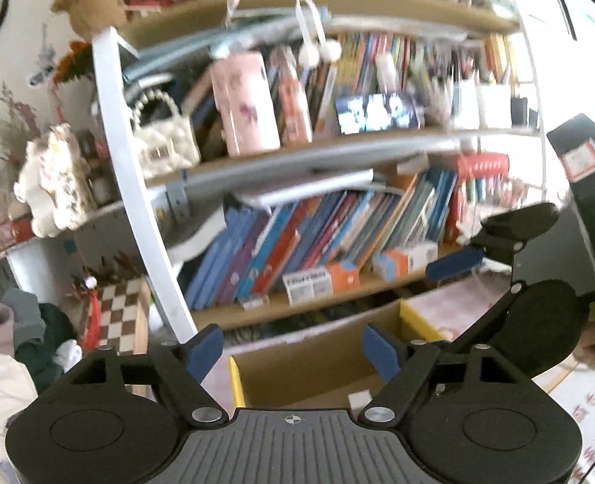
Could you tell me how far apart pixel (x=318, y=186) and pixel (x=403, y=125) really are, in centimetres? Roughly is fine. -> About 21 centimetres
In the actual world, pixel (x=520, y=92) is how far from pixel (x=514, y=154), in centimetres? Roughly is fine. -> About 19 centimetres
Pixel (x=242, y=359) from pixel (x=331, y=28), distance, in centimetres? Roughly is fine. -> About 57 centimetres
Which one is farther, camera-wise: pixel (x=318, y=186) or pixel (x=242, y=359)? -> Pixel (x=318, y=186)
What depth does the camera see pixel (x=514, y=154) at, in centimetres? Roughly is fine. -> About 66 centimetres
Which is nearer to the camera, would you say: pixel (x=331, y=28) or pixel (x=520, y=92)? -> Pixel (x=331, y=28)
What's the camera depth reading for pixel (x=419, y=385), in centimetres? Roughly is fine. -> About 7 centimetres
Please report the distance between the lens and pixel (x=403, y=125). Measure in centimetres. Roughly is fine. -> About 48 centimetres
